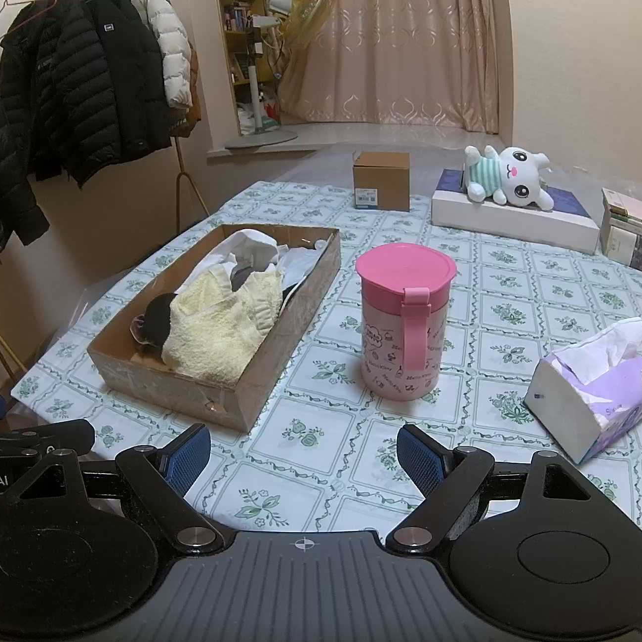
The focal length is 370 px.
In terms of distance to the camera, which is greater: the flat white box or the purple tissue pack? From the camera's viewpoint, the farther of the flat white box and the purple tissue pack is the flat white box.
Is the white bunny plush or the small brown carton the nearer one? Of the white bunny plush and the small brown carton, the shallower in depth is the white bunny plush.
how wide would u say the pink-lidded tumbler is Measured across, the pink-lidded tumbler comes to 7.7cm.
